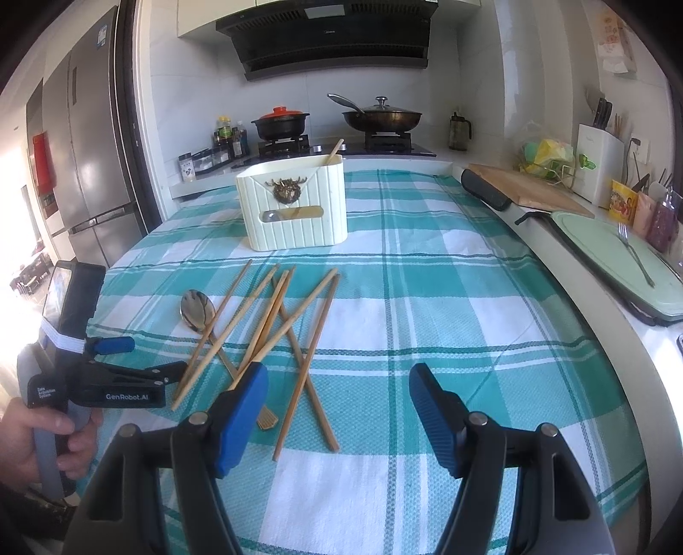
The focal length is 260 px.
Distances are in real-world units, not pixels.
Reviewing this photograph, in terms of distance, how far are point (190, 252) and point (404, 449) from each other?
463 mm

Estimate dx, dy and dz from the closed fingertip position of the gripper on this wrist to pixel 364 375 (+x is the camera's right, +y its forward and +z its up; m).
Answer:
(0.022, 0.084, -0.031)

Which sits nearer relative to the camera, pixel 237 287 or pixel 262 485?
pixel 262 485

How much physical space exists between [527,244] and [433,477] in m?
0.39

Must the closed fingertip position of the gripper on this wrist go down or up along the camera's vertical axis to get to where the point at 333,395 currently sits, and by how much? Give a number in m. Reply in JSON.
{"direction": "down", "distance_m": 0.044}

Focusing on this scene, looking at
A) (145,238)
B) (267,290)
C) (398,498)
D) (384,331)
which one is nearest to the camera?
(398,498)

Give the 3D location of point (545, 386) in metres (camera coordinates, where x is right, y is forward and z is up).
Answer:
(0.189, 0.172, -0.083)

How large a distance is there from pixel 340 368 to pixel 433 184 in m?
0.64

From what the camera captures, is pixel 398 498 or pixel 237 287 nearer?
pixel 398 498

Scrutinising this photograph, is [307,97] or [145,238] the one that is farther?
[307,97]

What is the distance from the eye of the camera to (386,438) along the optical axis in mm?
166

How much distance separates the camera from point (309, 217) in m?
0.37

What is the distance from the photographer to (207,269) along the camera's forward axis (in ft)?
1.23

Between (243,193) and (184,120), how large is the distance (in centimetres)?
92.0

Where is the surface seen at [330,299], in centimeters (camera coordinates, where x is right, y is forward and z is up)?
(-0.8, 29.0, -0.4)

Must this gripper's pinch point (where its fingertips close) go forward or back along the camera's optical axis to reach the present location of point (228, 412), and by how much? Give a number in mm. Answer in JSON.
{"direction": "back", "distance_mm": 51}

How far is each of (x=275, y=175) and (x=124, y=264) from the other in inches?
16.46

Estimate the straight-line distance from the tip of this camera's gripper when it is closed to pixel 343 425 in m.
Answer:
0.08

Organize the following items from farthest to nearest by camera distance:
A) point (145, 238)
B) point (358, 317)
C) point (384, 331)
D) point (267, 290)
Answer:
1. point (145, 238)
2. point (267, 290)
3. point (358, 317)
4. point (384, 331)

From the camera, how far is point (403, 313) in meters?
0.27

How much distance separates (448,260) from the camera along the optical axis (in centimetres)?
34.3

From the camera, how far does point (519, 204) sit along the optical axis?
0.36 meters

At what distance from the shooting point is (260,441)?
16.7 centimetres

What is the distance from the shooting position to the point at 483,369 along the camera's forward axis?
0.20 m

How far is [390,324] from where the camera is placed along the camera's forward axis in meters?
0.26

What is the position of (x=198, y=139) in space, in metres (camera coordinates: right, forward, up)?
(-0.646, 0.937, 0.727)

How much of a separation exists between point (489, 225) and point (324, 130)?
3.527 feet
